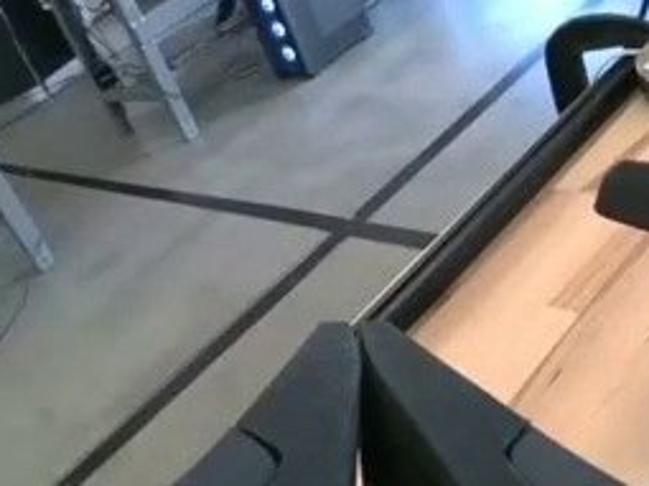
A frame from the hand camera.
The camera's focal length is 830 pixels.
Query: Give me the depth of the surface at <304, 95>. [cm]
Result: 362.7 cm
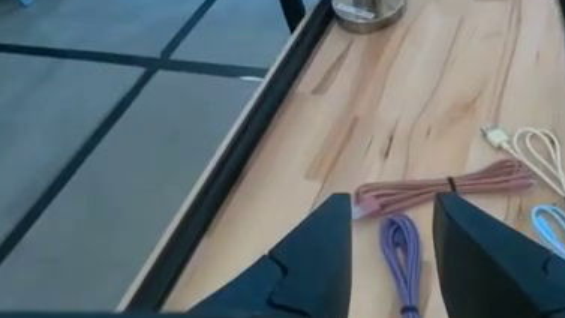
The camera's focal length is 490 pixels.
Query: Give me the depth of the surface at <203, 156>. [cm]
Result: 186.7 cm
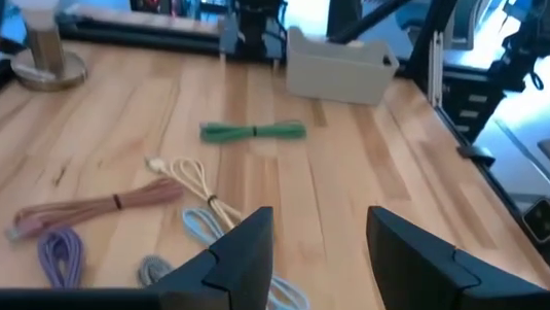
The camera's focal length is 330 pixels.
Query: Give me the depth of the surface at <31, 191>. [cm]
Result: 37.2 cm
